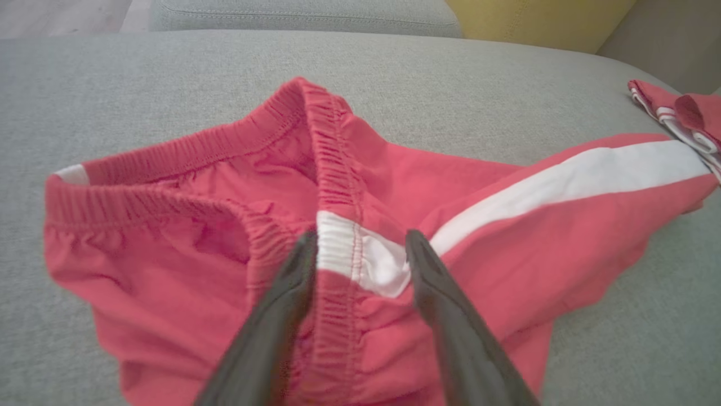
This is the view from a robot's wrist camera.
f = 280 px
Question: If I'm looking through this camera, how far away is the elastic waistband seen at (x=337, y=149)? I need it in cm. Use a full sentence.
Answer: Looking through the camera, the elastic waistband seen at (x=337, y=149) is about 11.7 centimeters away.

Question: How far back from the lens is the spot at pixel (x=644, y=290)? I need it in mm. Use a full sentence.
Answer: The spot at pixel (x=644, y=290) has a depth from the camera of 161 millimeters.

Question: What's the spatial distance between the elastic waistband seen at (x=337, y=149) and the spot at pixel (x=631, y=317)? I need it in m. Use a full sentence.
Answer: A string stretched from the elastic waistband seen at (x=337, y=149) to the spot at pixel (x=631, y=317) would measure 0.190 meters.

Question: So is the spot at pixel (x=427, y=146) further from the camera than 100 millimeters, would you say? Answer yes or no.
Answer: Yes

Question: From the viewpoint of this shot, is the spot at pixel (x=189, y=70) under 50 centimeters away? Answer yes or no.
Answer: Yes

